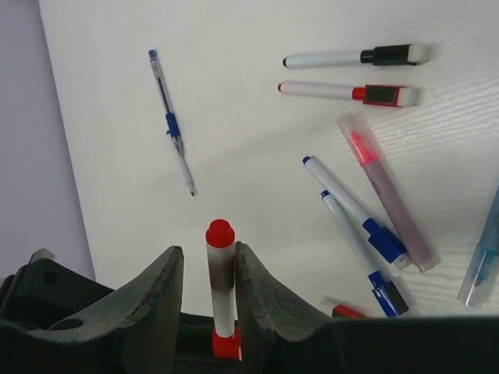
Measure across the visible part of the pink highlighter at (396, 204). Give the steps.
True size ≈ 11.8 cm
Edges: (346, 113), (431, 268)
Apparent size = sqrt((431 - 346)^2 + (268 - 113)^2) = 177 px
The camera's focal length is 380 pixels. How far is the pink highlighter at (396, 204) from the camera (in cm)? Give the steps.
Depth = focal length * true size / apparent size = 380 * 11.8 / 177 = 25.3 cm
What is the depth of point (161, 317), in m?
0.096
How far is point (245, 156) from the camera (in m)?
0.366
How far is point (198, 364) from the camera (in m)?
0.181
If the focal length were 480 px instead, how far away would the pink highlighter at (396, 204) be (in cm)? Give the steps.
Depth = focal length * true size / apparent size = 480 * 11.8 / 177 = 32.0 cm
